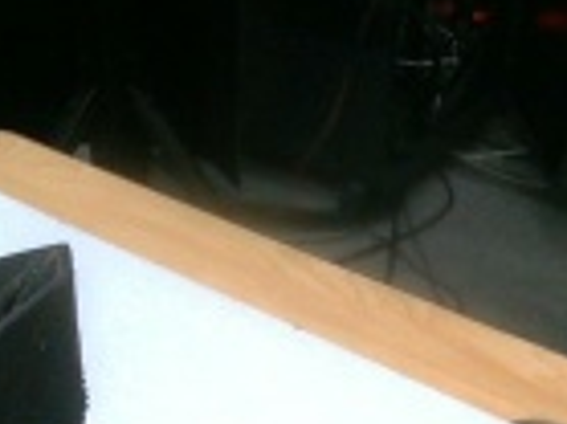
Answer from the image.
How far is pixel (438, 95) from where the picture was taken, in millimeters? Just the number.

2064

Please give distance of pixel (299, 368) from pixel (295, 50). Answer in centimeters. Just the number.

121.9

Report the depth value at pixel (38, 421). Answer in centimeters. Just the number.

8.6

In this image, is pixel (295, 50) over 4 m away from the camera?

no

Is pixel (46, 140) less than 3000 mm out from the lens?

yes

